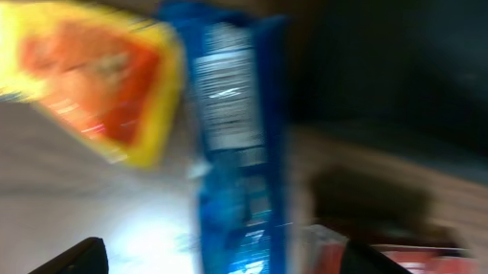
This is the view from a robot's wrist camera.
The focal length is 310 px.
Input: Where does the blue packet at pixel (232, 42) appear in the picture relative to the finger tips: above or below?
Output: above
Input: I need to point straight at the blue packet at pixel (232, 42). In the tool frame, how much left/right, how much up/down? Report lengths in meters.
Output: right: 0.005, then up: 0.056
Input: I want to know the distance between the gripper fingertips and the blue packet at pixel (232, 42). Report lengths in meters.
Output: 0.075
